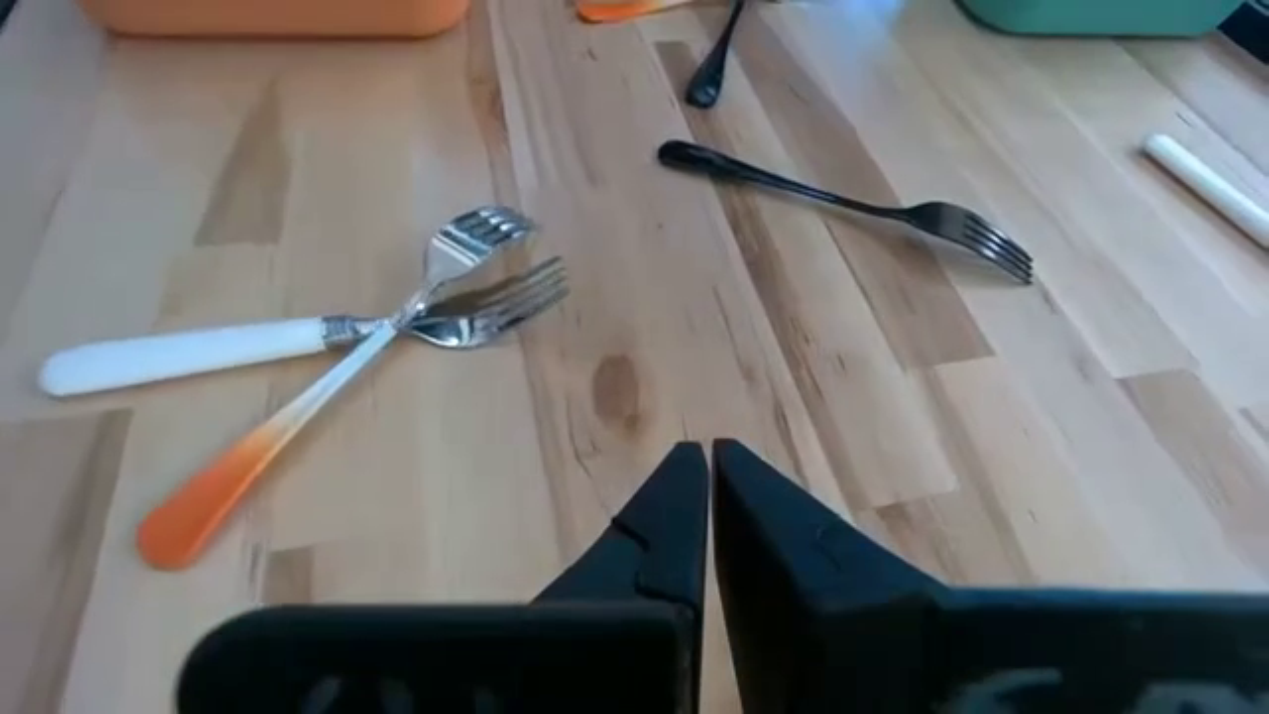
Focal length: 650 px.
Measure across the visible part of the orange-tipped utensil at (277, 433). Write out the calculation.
Real size ≈ 16.7 cm
Opposite edges: (147, 562), (506, 209)
Apparent size = √((506 − 147)² + (562 − 209)²) = 503 px
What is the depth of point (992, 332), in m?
0.264
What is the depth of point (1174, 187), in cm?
33.4
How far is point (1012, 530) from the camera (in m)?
0.214
